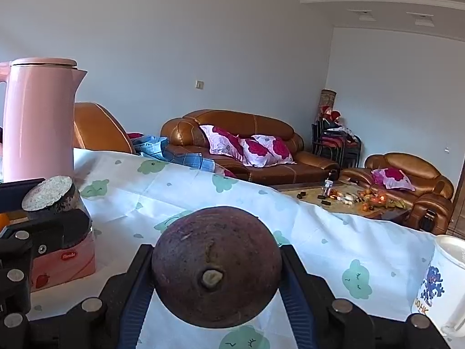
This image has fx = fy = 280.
- Would the round brown fruit at (217, 260) go between two walls 0.03 metres apart? Yes or no?
- No.
